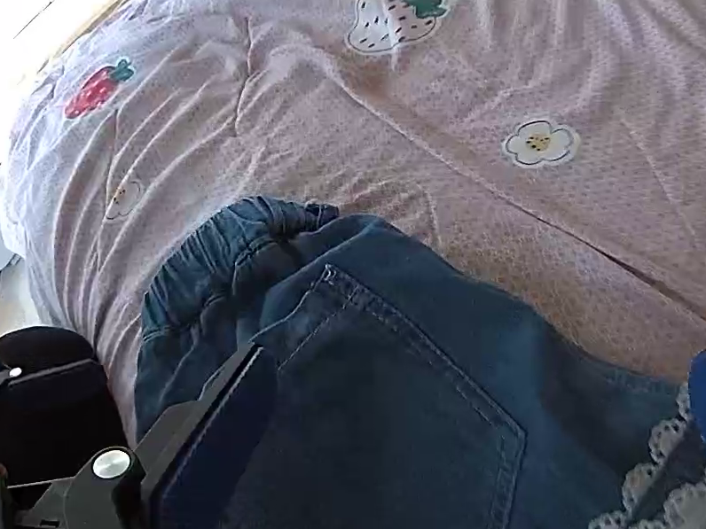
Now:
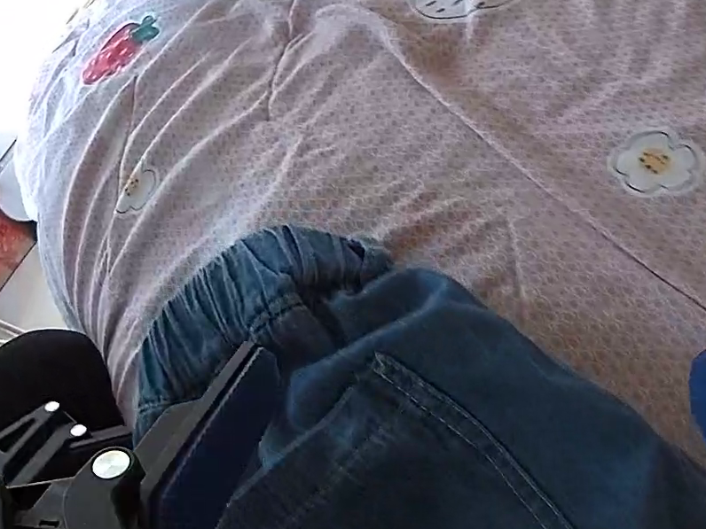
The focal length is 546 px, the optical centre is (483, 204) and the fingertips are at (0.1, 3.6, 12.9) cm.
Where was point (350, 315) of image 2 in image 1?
[309, 246]
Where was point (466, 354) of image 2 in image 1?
[392, 260]
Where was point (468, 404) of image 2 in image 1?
[395, 301]
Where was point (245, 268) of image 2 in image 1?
[230, 223]
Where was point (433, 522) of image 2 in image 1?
[370, 393]
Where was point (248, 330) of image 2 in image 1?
[233, 265]
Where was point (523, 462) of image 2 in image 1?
[439, 344]
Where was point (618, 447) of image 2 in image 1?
[509, 322]
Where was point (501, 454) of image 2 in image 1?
[421, 338]
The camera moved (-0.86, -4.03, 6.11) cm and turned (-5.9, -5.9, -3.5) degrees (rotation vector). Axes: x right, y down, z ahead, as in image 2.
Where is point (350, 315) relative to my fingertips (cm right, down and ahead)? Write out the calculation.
In image 1: (309, 246)
Lens distortion: small
With the camera's turn undone = (309, 246) rotated by (5.9, 5.9, 3.5) degrees = (369, 181)
Parallax in y = 181 - 315 = -134 px
Pixels from centre = 181 - 204 = -23 px
Depth = (focal length * move down - pixels from centre * move ahead) / parallax = (546 * (-4.03) - (-23) * 6.11) / (-134) = (-2200.38 - (-140.53)) / (-134) = -2059.85 / (-134) = 15.4 cm
Right of the camera ≈ -3.9 cm
Down from the camera ≈ 3.2 cm
From the fingertips = (right, down, depth) - fingertips = (-3.9, 3.2, 15.4) - (0.1, 3.6, 12.9) = (-4.0, -0.4, 2.5) cm
Between the fingers? no
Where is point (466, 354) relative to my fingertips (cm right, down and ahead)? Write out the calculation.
In image 1: (392, 260)
Lens distortion: small
With the camera's turn undone = (392, 260) rotated by (5.9, 5.9, 3.5) degrees = (448, 199)
Parallax in y = 199 - 354 = -155 px
Pixels from centre = 199 - 204 = -5 px
Depth = (focal length * move down - pixels from centre * move ahead) / parallax = (546 * (-4.03) - (-5) * 6.11) / (-155) = (-2200.38 - (-30.55)) / (-155) = -2169.83 / (-155) = 14.0 cm
Right of the camera ≈ -0.4 cm
Down from the camera ≈ 4.0 cm
From the fingertips = (right, down, depth) - fingertips = (-0.4, 4.0, 14.0) - (0.1, 3.6, 12.9) = (-0.5, 0.4, 1.1) cm
Between the fingers? maybe
